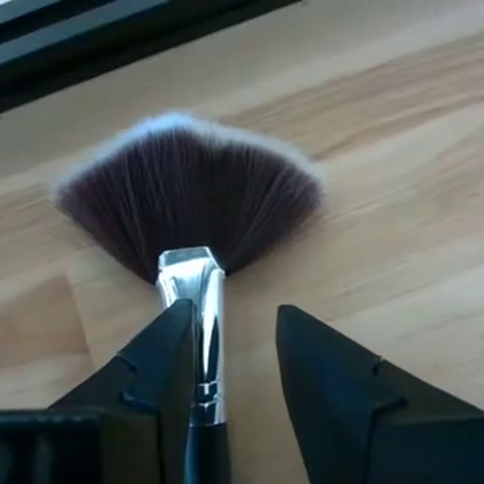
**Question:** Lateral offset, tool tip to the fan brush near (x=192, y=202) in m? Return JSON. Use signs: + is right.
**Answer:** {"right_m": -0.012}

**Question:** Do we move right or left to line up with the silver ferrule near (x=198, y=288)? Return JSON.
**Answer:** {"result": "left"}

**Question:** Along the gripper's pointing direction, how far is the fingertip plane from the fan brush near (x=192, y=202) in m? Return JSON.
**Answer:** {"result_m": 0.009}

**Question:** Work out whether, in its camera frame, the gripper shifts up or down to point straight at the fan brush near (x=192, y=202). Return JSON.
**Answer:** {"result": "up"}

